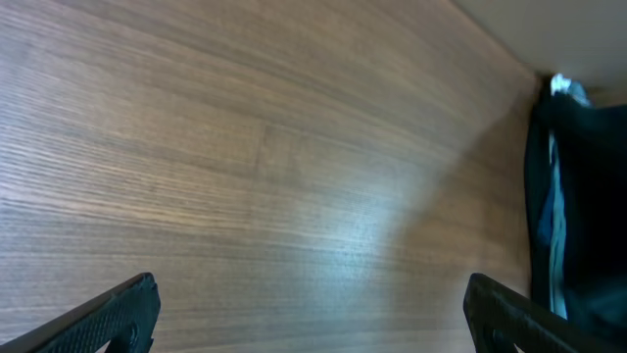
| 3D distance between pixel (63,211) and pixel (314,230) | 0.191 m. |
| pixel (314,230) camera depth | 0.300 m. |
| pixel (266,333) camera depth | 0.264 m. |
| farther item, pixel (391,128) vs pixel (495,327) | Pixel (391,128). |
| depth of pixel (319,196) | 0.308 m. |
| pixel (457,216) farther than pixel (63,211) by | 0.232 m. |
